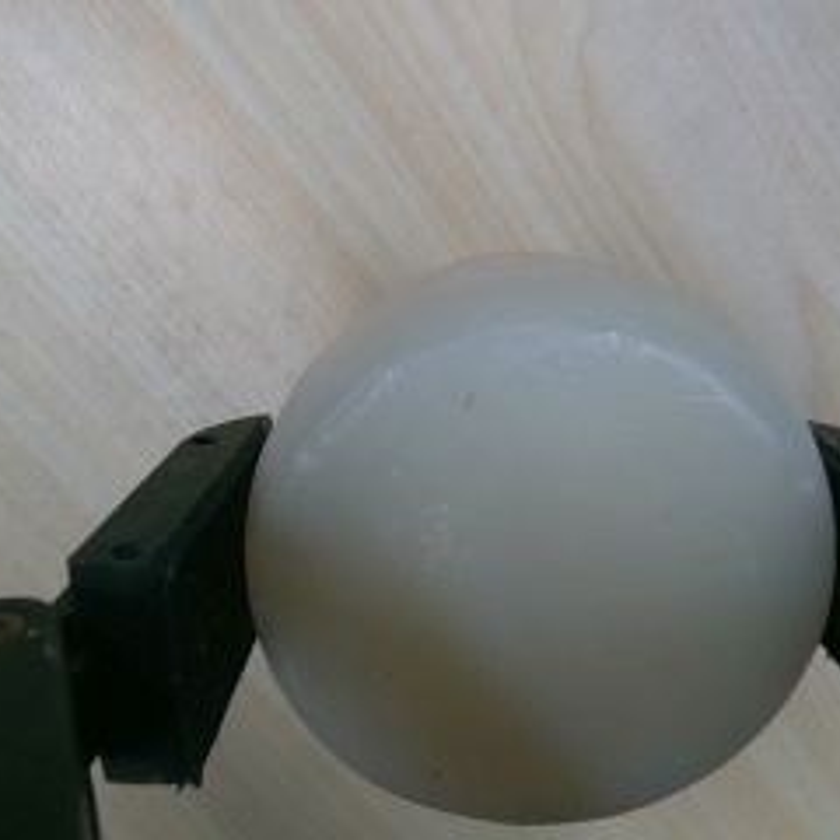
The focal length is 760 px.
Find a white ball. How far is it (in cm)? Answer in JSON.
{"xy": [540, 533], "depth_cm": 7.5}
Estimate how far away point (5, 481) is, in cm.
16.4
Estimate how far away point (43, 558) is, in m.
0.169
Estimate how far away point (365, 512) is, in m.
0.076
